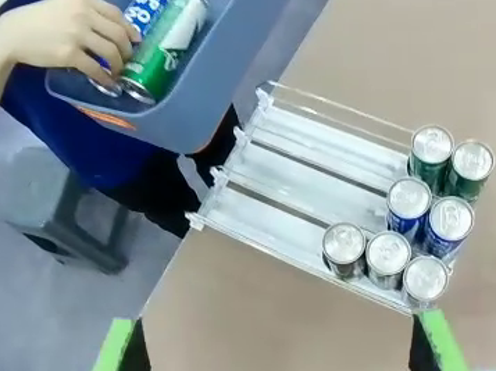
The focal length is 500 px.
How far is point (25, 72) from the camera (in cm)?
59.1
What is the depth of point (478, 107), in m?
0.744
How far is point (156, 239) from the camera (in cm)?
176.0
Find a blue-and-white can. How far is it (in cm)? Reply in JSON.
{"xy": [409, 198], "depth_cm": 56.7}
